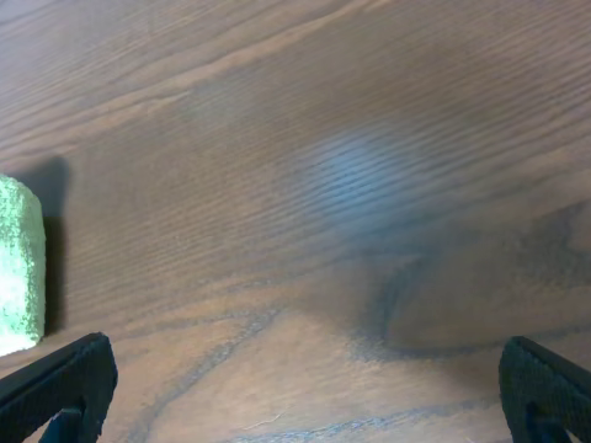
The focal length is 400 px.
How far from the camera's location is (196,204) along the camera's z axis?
262 mm

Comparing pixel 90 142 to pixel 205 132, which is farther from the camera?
pixel 90 142

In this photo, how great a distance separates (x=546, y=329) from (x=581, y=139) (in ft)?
0.326

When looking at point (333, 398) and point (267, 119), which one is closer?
point (333, 398)

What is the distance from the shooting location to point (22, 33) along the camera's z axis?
1.372 ft

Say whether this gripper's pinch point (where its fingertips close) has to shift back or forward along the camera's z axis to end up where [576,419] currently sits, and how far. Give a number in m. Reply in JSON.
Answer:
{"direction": "back", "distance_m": 0.026}

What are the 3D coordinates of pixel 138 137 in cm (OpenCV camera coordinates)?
(-11.9, -6.4, 30.3)

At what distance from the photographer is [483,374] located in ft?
0.578

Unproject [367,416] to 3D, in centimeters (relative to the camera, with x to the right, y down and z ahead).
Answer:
(3.4, 9.1, 18.5)

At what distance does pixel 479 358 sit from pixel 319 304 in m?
0.080

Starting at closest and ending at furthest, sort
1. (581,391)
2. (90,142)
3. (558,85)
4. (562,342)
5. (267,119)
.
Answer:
1. (581,391)
2. (562,342)
3. (558,85)
4. (267,119)
5. (90,142)

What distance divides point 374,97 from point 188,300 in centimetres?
16.8

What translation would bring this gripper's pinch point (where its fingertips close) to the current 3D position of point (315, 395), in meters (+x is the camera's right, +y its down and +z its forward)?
(0.009, 0.051, 0.101)

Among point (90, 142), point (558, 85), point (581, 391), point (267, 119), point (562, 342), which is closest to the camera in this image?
point (581, 391)

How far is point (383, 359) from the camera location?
19.2 cm

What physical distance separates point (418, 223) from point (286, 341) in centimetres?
9.3

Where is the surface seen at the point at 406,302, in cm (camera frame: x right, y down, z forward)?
(5.6, 4.0, 19.8)

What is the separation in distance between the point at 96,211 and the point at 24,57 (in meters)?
0.232

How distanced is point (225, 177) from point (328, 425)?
0.158m

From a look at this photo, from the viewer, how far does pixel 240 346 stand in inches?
8.54

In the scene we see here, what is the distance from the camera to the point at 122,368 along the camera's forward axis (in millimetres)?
235

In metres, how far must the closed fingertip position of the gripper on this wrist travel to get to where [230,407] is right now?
0.132

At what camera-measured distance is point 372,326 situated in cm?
19.9

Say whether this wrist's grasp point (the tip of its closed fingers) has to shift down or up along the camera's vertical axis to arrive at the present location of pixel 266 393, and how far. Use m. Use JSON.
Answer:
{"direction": "down", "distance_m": 0.053}

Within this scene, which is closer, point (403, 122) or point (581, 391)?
point (581, 391)

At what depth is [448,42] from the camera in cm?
24.6

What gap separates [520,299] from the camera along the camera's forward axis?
182mm
